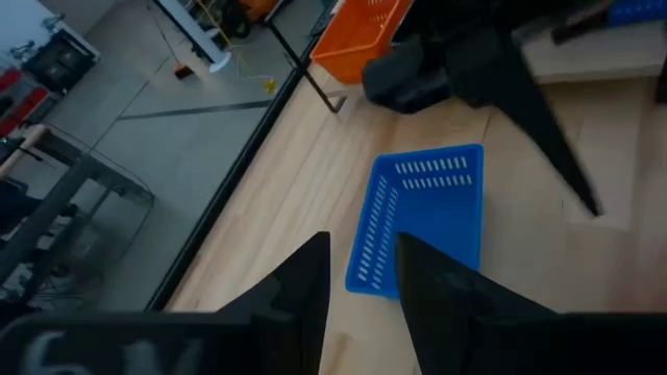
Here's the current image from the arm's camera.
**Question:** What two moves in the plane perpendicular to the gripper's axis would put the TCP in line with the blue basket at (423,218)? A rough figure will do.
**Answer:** right: 8 cm; down: 10 cm

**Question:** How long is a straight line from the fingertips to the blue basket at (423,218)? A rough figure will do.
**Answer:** ~27 cm

